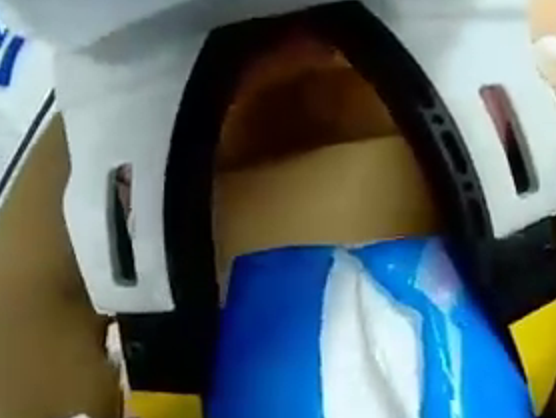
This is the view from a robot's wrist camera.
1. Estimate the real-world distance between the surface at x=533, y=301 and the surface at x=393, y=57. Use inches. Number only.
2.6
2. Would you say the surface at x=277, y=217 is behind the surface at x=467, y=255, depth-wise, from the camera's view?
Yes.
3. Which sits in front relative to the camera, the surface at x=331, y=251 or the surface at x=321, y=405?
surface at x=321, y=405
4. depth of the surface at x=393, y=57
Use inches. Number only.
3.1
